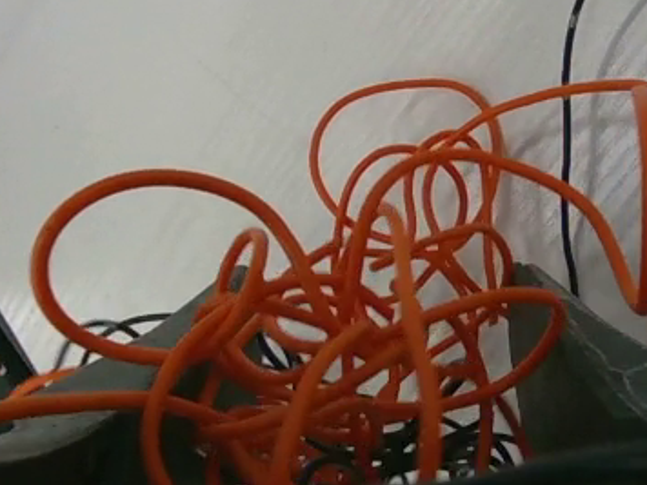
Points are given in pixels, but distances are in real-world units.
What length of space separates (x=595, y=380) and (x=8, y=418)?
0.06 m

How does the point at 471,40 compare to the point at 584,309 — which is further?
the point at 471,40

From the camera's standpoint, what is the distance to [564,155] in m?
0.16

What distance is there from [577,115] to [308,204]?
72 millimetres

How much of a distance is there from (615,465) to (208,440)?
4.9 cm

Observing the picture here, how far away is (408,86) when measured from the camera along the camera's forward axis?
0.18 metres

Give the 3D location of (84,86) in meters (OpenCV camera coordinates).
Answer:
(-0.074, -0.050, 0.251)

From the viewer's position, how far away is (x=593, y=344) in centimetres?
9.8

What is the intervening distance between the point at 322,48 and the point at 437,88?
35mm

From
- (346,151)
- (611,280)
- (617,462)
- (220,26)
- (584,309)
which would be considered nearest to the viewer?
(617,462)

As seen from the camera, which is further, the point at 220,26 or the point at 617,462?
the point at 220,26

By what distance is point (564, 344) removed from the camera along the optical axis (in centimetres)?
10.2

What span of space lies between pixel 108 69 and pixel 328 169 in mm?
90

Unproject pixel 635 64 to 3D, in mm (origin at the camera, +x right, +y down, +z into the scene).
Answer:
(62, -35, 149)

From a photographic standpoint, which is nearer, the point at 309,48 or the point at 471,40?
the point at 471,40

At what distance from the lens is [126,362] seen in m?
0.10

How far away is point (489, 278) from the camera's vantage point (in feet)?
0.54

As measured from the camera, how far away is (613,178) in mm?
152

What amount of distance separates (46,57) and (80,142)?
0.04 meters

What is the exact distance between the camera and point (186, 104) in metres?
0.22

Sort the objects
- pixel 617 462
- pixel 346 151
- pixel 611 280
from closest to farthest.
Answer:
1. pixel 617 462
2. pixel 611 280
3. pixel 346 151

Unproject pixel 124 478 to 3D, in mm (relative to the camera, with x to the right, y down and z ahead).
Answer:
(-18, 22, 76)

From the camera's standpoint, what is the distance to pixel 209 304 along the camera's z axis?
0.390ft
